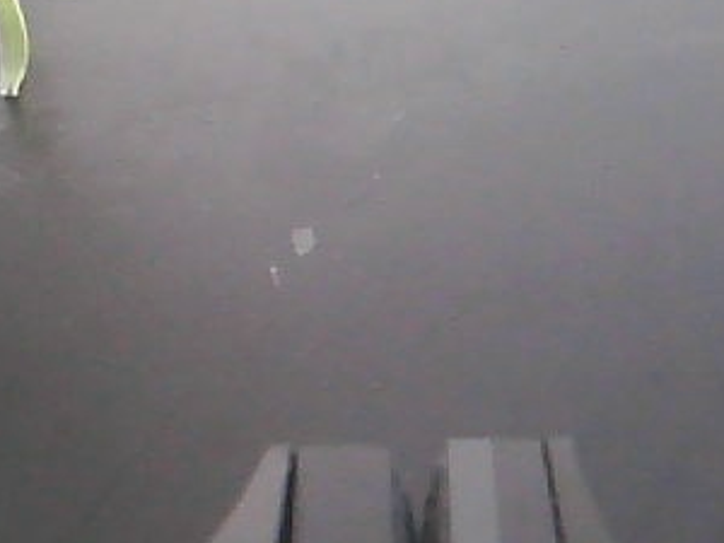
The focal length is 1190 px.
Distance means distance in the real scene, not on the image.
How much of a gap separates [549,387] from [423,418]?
0.111 ft

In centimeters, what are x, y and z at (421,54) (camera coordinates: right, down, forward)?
(2.4, -8.5, 46.1)

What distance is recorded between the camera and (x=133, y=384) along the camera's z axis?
0.34m

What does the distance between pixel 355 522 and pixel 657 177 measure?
0.29 m

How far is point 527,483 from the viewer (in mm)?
106

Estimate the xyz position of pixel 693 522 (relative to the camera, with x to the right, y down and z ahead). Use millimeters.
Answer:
(75, 56, 267)

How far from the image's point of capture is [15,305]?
0.38 meters

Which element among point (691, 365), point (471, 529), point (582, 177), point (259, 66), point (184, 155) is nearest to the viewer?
point (471, 529)

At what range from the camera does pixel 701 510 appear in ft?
0.89

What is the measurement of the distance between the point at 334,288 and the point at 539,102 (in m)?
0.12

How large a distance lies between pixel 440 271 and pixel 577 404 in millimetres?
70

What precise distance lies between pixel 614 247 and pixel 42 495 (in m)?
0.17

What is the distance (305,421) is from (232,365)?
0.03 metres

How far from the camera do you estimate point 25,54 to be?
19.41 inches

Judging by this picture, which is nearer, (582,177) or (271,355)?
(271,355)

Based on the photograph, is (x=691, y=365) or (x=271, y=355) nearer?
(x=691, y=365)

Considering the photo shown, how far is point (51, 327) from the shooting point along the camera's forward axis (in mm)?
364

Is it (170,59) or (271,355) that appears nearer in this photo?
(271,355)

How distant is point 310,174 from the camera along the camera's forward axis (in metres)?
0.41

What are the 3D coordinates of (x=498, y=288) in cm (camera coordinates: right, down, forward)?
(4.0, 0.5, 34.4)

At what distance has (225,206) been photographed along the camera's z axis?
0.40 metres

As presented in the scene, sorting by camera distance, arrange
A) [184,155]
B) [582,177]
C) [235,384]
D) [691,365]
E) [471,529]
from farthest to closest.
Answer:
1. [184,155]
2. [582,177]
3. [235,384]
4. [691,365]
5. [471,529]

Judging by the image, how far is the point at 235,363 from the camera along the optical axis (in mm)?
337
